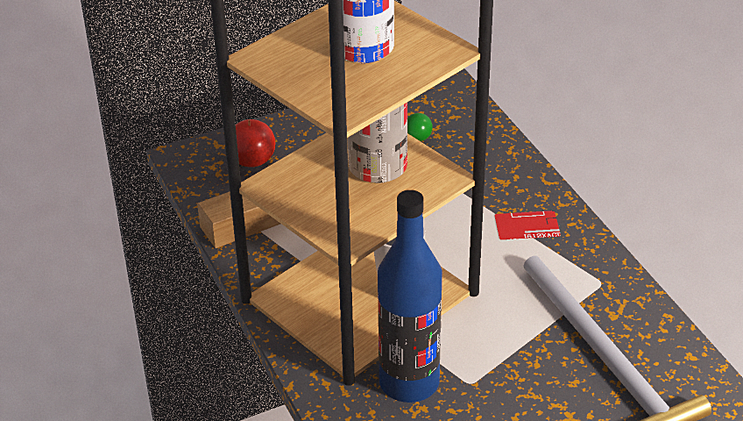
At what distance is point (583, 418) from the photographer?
1.776 meters

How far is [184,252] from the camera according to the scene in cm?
265.0

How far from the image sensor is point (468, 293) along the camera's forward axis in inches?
76.10

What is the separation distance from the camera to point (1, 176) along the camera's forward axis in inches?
142.09

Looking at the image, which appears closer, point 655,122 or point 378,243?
point 378,243

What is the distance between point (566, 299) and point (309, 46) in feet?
1.610

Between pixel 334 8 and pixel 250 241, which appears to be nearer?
pixel 334 8

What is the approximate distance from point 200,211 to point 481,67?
520mm

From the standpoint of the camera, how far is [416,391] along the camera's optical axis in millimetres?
1787

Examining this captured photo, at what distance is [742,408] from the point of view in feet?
5.855

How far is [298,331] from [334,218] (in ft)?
0.654

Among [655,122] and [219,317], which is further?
[655,122]

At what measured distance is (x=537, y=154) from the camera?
2161mm

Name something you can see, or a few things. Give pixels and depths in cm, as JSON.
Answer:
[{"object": "ball", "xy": [419, 126], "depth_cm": 215.9}]

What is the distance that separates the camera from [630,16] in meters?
4.105

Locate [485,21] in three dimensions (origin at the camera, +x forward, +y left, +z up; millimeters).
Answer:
(1648, -130, 214)

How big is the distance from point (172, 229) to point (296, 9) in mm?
471

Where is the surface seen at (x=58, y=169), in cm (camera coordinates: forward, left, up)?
(362.7, 78.3, 10.2)
